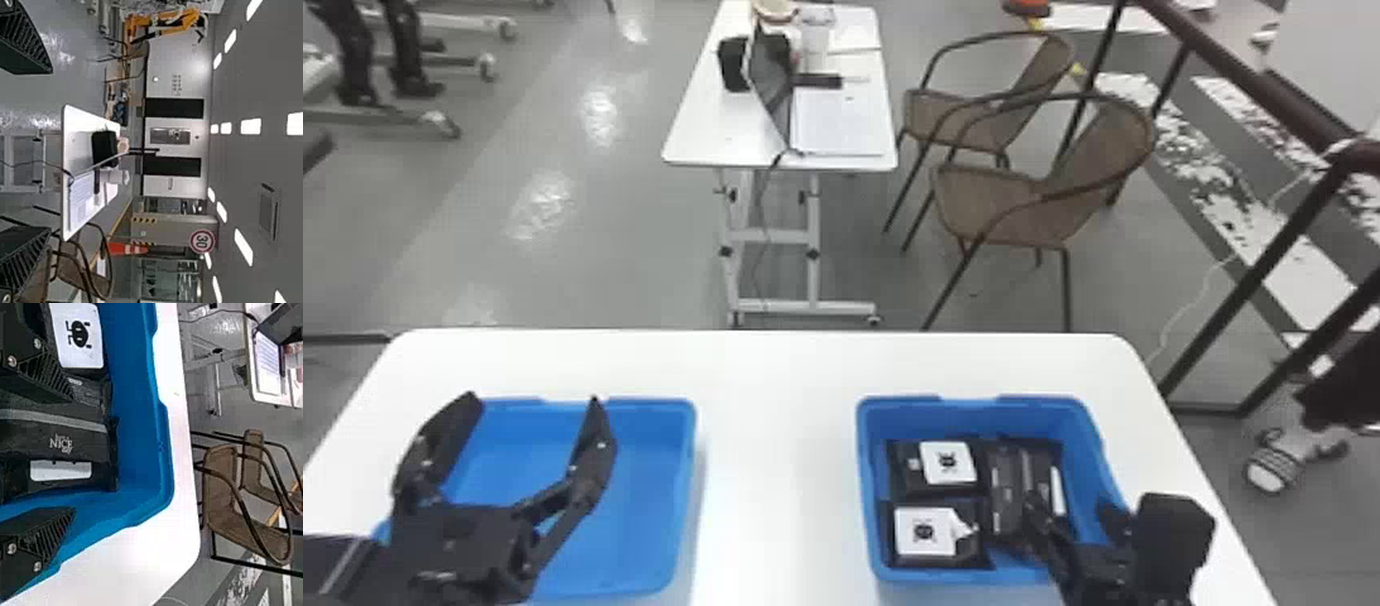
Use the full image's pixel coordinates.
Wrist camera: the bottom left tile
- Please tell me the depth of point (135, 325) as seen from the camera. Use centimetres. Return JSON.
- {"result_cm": 31}
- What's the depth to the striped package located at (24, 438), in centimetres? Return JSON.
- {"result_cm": 23}
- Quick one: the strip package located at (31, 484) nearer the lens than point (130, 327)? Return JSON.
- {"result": true}
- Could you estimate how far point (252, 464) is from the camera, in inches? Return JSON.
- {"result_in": 72}
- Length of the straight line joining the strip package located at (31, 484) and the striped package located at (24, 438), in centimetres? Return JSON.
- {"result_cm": 6}
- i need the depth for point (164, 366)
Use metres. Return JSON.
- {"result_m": 0.46}
